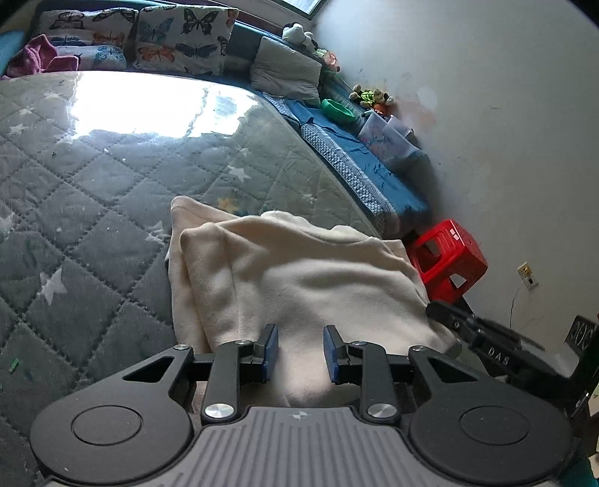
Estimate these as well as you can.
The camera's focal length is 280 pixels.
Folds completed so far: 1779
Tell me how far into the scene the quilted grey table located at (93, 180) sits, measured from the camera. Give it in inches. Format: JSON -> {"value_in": 6.8}
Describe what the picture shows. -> A black gripper is positioned over a folded piece of cream fabric on a quilted grey surface, with cushions, toys and a stool in the background.
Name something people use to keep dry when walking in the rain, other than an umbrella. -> A raincoat
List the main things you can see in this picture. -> Cream cloth, quilted grey surface, cushions, plastic stool, soft toys, gripper
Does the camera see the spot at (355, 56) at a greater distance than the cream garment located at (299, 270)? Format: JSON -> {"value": true}
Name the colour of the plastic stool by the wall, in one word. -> Red
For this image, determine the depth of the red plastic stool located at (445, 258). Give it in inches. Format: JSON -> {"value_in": 50.2}
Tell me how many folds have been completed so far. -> So far, 1779 folds have been completed.
